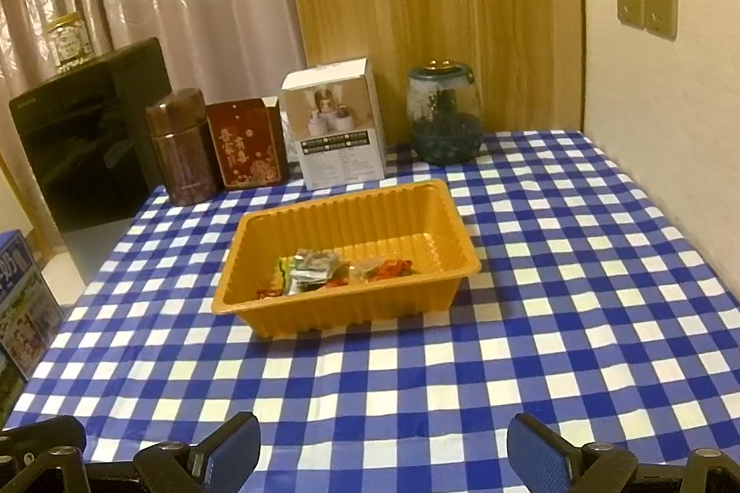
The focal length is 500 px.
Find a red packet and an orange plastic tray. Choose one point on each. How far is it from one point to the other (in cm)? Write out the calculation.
Red packet: pixel (243, 130), depth ≈ 77.7 cm
Orange plastic tray: pixel (409, 222), depth ≈ 64.8 cm
Gap in the image plane ≈ 32.6 cm
Depth gap = 77.7 − 64.8 = 12.9 cm
Total distance = √(gap in the image plane² + depth gap²) = √(32.6² + 12.9²) = 35.1 cm
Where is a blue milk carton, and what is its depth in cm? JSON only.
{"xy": [0, 290], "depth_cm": 84.8}
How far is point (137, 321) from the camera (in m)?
0.586
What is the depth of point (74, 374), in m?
0.517
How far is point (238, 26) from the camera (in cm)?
150.5
